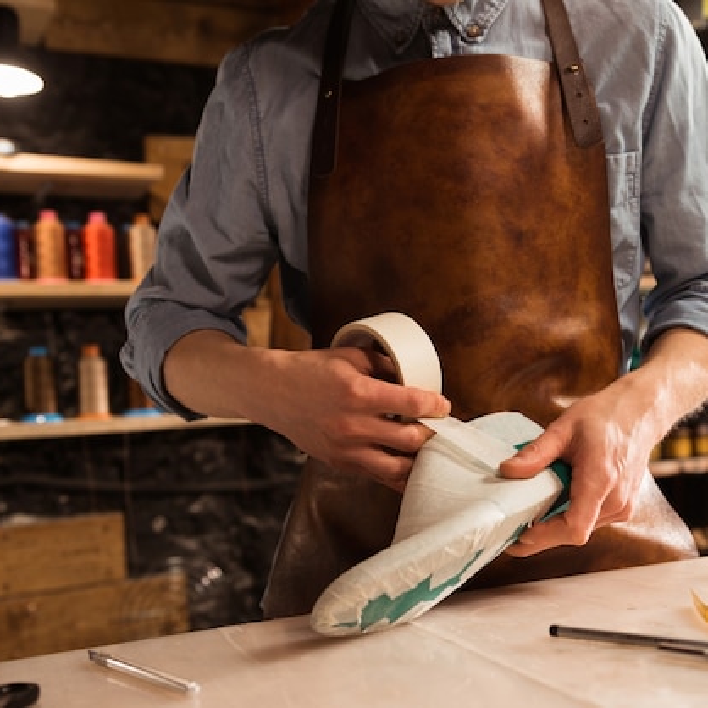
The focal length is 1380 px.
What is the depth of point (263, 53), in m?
1.359
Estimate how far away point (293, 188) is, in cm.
134.7
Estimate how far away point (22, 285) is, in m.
2.351
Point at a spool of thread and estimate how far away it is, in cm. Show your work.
Pixel: (39, 387)
Endpoints: (36, 348), (43, 422)
Size in pixels = sqrt((43 - 36)**2 + (422 - 348)**2) = 74 px
Real size ~ 13.5 cm
Depth = focal length * real size / size in pixels = 1380 * 13.5 / 74 = 251.8 cm
